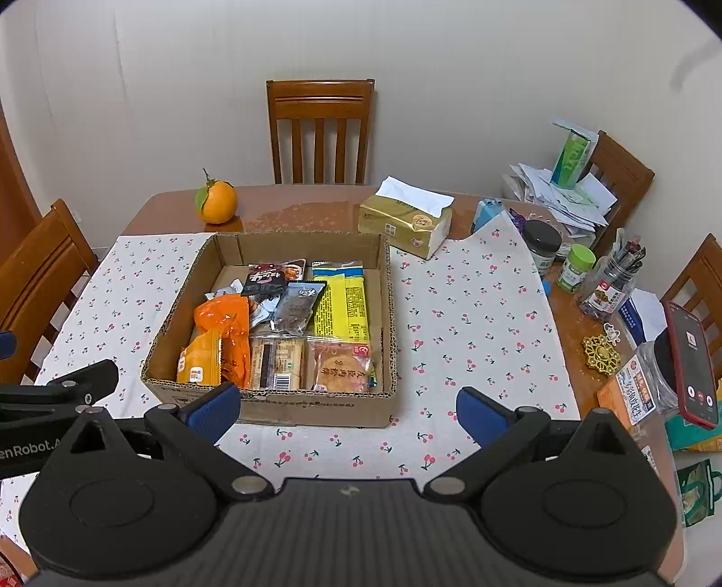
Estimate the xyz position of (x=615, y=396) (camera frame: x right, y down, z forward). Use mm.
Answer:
(331, 108, 315)

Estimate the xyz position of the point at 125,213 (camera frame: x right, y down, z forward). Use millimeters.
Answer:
(-1172, -500, 1404)

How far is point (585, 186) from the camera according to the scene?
1.06m

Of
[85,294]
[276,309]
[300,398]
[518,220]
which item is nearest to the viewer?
[300,398]

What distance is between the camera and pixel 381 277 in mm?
467

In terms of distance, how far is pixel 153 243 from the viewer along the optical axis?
21.34 inches

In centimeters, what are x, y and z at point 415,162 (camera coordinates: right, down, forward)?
(26.1, -59.8, 125.8)

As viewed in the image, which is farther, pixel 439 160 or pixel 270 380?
pixel 439 160

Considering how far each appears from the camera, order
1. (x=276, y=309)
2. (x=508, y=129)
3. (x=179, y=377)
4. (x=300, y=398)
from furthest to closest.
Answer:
(x=508, y=129) → (x=276, y=309) → (x=179, y=377) → (x=300, y=398)

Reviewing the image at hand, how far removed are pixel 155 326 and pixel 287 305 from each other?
0.20m

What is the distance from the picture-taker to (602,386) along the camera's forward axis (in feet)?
1.22

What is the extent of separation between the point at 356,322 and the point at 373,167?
3.495 ft

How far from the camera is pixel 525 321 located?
0.45 metres

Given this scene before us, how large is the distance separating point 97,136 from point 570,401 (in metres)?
1.86

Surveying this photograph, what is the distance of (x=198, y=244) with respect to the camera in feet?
1.76

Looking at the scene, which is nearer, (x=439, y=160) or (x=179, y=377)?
(x=179, y=377)

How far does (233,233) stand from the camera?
0.45 metres

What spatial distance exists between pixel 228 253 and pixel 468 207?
0.48 metres

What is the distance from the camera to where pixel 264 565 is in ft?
0.12

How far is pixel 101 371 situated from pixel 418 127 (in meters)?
1.30

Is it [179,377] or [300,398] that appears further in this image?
[179,377]

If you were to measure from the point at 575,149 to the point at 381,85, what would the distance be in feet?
2.39

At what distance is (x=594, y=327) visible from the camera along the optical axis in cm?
44.6
